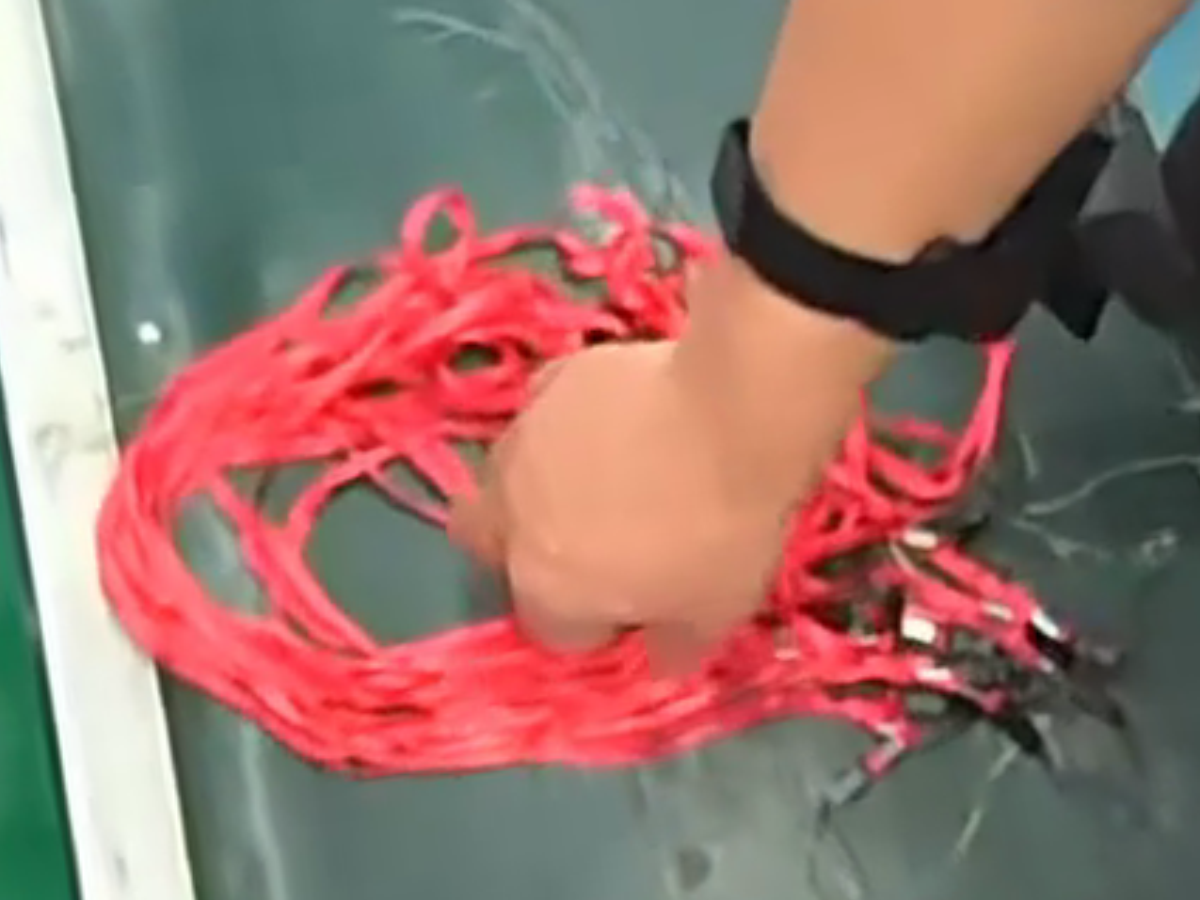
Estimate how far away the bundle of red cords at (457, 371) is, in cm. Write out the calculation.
Edge pixels: (106, 496), (995, 458)
Physical size: about 32.7 cm
Apparent size = sqrt((995 - 106)^2 + (496 - 458)^2) = 890 px
Focal length: about 1950 px
Depth = focal length * physical size / apparent size = 1950 * 32.7 / 890 = 71.6 cm
